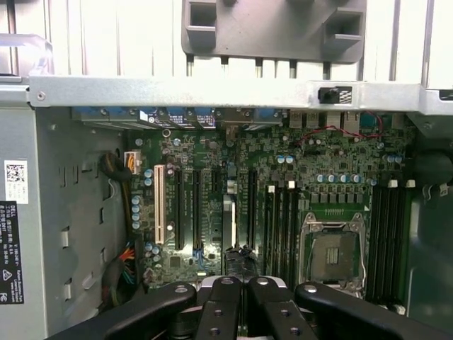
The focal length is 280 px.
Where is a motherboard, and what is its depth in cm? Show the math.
Location: (282, 191)
Endpoints: (131, 199), (382, 205)
Apparent span = √((382 − 131)² + (205 − 199)²) = 251 px
Actual span ≈ 28.2 cm
Depth = focal length × actual span / apparent span = 280 × 28.2 / 251 = 31.5 cm
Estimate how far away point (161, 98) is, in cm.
15.7
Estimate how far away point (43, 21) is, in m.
0.316
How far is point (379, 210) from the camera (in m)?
0.317
